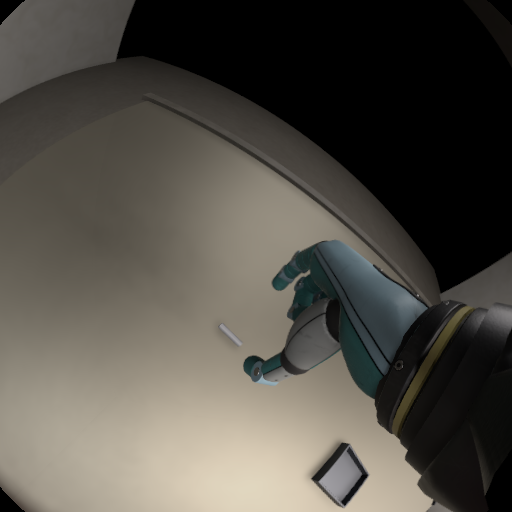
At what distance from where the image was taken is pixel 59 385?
14.1 cm

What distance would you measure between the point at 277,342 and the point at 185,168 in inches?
16.05

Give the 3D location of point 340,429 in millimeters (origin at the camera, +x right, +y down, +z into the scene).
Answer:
(172, 354, 294)

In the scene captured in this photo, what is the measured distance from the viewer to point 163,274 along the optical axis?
0.295 meters

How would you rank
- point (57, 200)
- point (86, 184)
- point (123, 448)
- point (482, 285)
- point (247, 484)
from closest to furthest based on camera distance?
1. point (123, 448)
2. point (247, 484)
3. point (57, 200)
4. point (86, 184)
5. point (482, 285)

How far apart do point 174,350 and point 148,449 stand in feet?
0.506

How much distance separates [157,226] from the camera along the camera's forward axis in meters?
0.326

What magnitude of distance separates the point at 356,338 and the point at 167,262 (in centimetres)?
29.8

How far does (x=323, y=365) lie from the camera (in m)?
0.355

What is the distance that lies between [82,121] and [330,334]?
2449mm

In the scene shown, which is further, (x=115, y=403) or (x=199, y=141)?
(x=199, y=141)

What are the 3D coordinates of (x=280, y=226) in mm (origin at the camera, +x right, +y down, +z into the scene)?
(57, -69, 482)

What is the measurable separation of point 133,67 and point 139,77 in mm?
713

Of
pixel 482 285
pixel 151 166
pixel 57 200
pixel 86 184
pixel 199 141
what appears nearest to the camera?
pixel 57 200

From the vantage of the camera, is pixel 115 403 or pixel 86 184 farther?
pixel 86 184

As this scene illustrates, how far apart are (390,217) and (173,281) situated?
190.63 inches

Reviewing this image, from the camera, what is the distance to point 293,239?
19.00 inches

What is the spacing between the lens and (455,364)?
31mm

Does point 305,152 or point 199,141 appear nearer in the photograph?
point 199,141

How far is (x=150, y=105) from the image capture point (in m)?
0.485

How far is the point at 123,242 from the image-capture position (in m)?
0.283

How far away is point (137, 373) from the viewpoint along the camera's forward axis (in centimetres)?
21.0

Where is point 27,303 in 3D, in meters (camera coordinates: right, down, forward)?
(-0.321, 0.067, 0.158)
